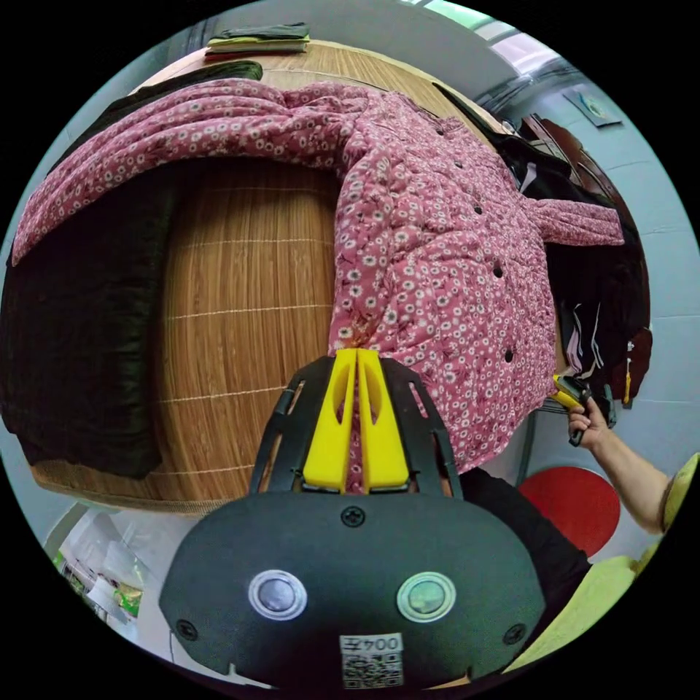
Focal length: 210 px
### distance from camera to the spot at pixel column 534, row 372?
26.6 cm

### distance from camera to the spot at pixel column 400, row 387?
9.5 cm

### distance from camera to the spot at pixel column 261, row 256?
15.0 cm

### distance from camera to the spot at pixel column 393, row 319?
16.9 cm

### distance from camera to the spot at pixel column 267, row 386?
15.2 cm

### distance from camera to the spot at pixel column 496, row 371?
21.4 cm

